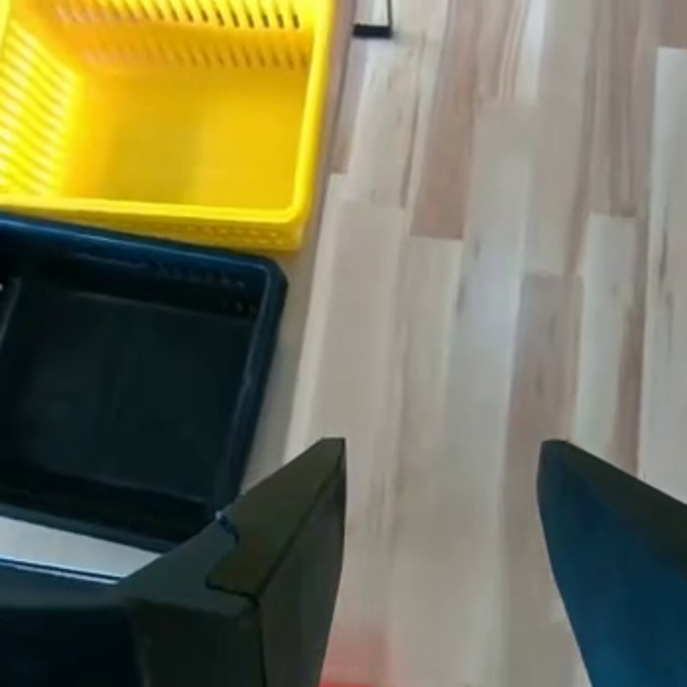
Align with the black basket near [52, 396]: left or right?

Left, no doubt.

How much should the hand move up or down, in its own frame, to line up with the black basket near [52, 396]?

Move the gripper 0.058 m down.

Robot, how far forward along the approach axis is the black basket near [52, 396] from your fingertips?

Roughly 0.166 m ahead of the tips.

